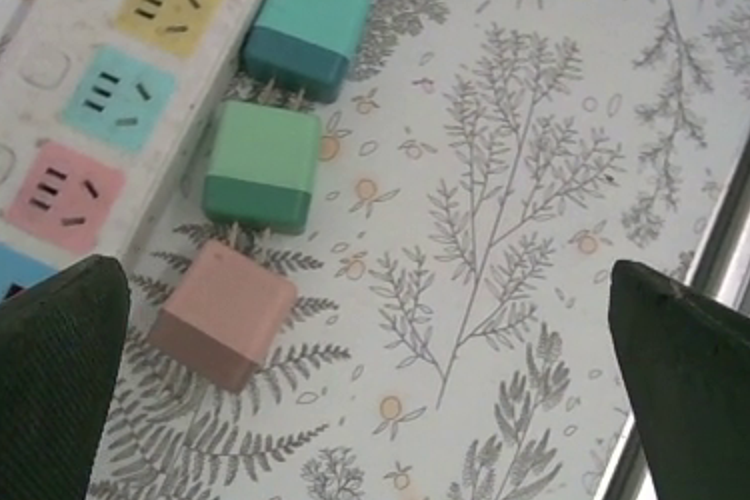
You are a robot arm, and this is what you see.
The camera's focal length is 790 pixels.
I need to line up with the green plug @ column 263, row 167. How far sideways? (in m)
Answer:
Just about 0.039 m to the left.
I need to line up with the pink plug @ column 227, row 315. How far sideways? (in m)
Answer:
Just about 0.050 m to the left.
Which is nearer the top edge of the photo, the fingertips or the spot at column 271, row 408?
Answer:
The fingertips are closer to the top edge than the spot at column 271, row 408.
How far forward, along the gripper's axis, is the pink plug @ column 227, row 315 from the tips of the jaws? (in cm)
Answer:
Approximately 6.4 cm.
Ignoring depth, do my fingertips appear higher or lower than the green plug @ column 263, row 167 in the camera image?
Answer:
The fingertips are lower in the camera image.
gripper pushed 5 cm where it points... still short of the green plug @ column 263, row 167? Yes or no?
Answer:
yes
